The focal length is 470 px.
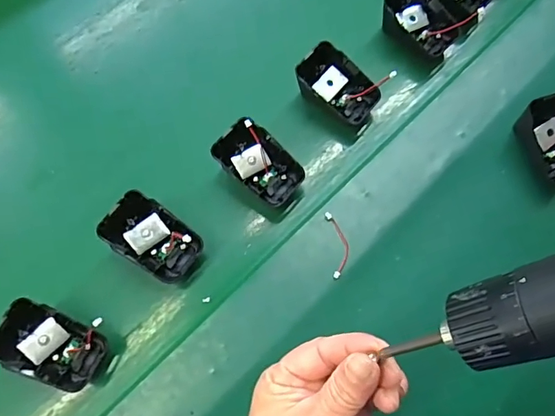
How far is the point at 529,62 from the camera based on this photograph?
40.8 cm

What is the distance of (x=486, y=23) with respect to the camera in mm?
427

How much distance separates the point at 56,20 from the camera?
48.2cm

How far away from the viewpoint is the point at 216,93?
494mm

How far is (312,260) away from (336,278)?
2.3 cm

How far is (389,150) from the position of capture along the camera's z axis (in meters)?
0.39

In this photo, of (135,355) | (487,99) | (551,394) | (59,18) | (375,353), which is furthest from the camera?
(59,18)

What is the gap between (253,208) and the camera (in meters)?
0.39

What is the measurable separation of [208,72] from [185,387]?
1.000 feet

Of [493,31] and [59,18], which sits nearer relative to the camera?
[493,31]

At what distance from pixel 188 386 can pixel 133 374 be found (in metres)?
0.04

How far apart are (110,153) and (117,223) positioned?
0.22 metres

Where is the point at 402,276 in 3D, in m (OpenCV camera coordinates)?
(0.097, 0.052, 0.352)

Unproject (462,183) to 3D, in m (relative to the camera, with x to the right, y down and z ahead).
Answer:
(0.153, -0.020, 0.375)

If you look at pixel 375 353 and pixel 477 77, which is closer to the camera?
pixel 375 353

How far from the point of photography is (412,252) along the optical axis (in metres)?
0.36

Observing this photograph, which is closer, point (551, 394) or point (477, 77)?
point (551, 394)

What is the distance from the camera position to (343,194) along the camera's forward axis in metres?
0.38

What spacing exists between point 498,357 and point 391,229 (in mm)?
197

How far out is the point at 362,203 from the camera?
14.71 inches

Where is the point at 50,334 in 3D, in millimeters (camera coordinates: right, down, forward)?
(-160, 90, 350)

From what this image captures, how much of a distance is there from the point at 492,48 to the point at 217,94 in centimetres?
27.4

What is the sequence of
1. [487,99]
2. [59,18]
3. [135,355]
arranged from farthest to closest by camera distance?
[59,18]
[487,99]
[135,355]
